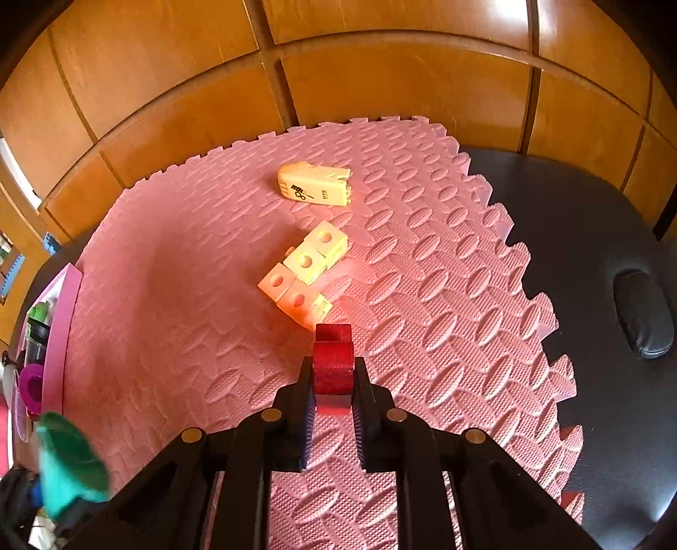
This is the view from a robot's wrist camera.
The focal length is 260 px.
**Question:** Between the yellow wedge-shaped block at <315, 186> and the red block at <333, 366>, which is further from where the shot was taken?
Options: the yellow wedge-shaped block | the red block
**Answer:** the yellow wedge-shaped block

**Question:** The red block at <333, 366> from point <521, 317>, distance?
Options: 0.123 m | 0.065 m | 0.232 m | 0.437 m
**Answer:** 0.123 m

**Question:** What's farther from the viewpoint: point <375, 217> or point <521, 317>?
Options: point <375, 217> | point <521, 317>
**Answer:** point <375, 217>

**Question:** Estimate the camera's range to point <301, 251>.
Options: 0.263 m | 0.153 m | 0.451 m
**Answer:** 0.153 m

**Question:** Distance between the yellow wedge-shaped block at <315, 186> and point <375, 217> please
Options: 0.202 m | 0.103 m | 0.053 m | 0.395 m
**Answer:** 0.053 m

